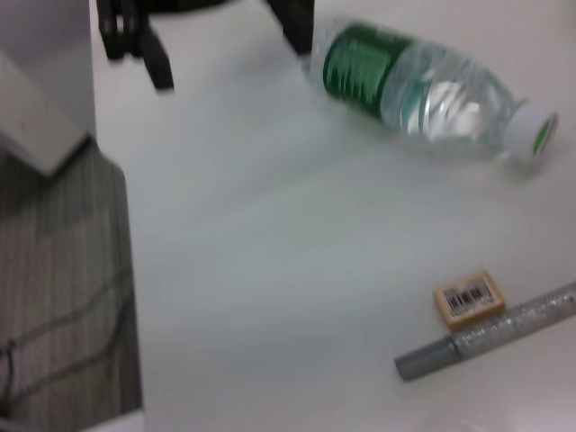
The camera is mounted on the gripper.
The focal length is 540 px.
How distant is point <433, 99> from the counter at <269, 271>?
151 mm.
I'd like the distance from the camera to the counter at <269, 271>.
362 mm.
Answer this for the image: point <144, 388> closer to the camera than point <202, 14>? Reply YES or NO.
YES.
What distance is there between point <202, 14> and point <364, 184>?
291 mm.
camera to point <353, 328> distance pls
321 mm.
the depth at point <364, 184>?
375 mm.
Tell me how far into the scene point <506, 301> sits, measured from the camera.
301 mm.
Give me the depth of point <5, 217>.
1601 mm.
